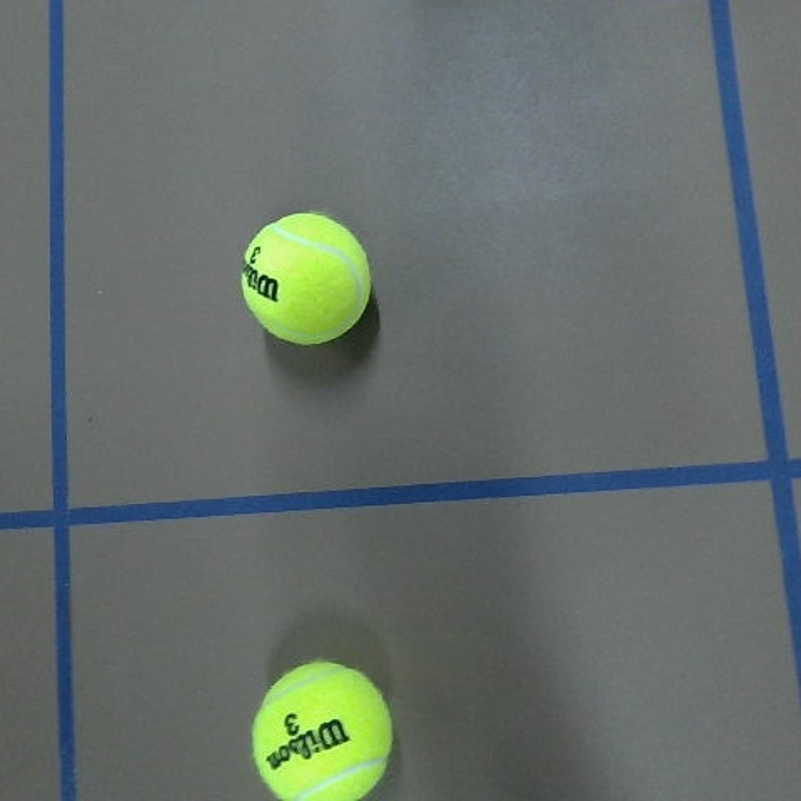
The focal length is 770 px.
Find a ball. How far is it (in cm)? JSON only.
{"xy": [321, 725], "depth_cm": 35.9}
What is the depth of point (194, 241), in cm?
46.3
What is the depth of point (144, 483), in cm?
45.3
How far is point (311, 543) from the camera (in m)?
0.432
